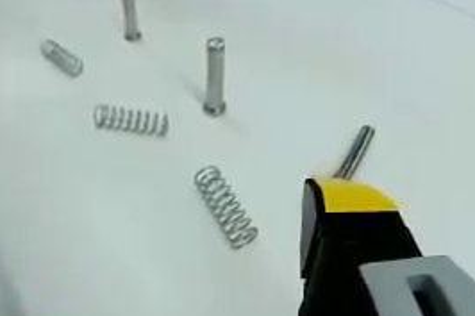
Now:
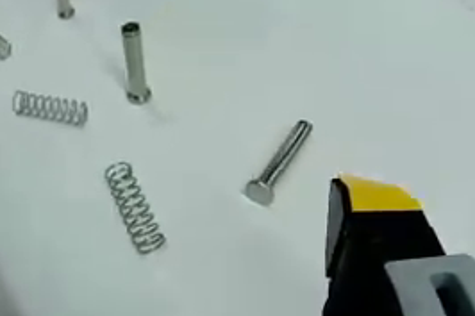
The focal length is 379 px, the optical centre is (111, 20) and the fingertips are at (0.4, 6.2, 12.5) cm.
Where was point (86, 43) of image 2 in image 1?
[156, 62]
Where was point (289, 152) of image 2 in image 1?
[357, 153]
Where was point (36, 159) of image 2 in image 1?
[117, 168]
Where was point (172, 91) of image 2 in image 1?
[245, 104]
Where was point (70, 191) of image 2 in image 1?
[153, 197]
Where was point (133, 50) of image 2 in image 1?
[215, 65]
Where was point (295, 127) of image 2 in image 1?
[360, 131]
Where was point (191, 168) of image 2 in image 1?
[271, 170]
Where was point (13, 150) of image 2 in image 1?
[92, 160]
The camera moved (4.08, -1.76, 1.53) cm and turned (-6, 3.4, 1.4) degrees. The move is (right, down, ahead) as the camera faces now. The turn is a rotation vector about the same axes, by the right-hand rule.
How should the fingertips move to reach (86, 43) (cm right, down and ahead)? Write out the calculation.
In image 1: (156, 62)
Lens distortion: small
Corrected for the turn = (156, 62) rotated by (6, -3.4, -1.4) degrees = (134, 21)
Parallax in x = 134 - 86 = 48 px
Pixels from centre = 134 - 111 = 23 px
Depth = (focal length * move right - pixels from centre * move ahead) / parallax = (379 * 4.08 - 23 * 1.53) / 48 = (1546.32 - 35.19) / 48 = 1511.13 / 48 = 31.5 cm
Right of the camera = (x - centre x) * depth / focal length = (86 - 111) * 31.5 / 379 = -2.1 cm
Down from the camera = (y - centre y) * depth / focal length = (43 - 20) * 31.5 / 379 = 1.9 cm
Offset = (right, down, depth) - fingertips = (-2.1, 1.9, 31.5) - (0.4, 6.2, 12.5) = (-2.5, -4.3, 19.0) cm
Is that point where the fingertips would close? no
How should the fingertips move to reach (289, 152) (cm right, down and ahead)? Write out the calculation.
In image 1: (357, 153)
Lens distortion: too large to triangulate
Estimated depth: about 18.8 cm
Right of the camera: about 10.0 cm
Down from the camera: about 7.4 cm
Offset = (right, down, depth) - fingertips = (10.0, 7.4, 18.8) - (0.4, 6.2, 12.5) = (9.6, 1.2, 6.3) cm
Is that point where the fingertips would close? no
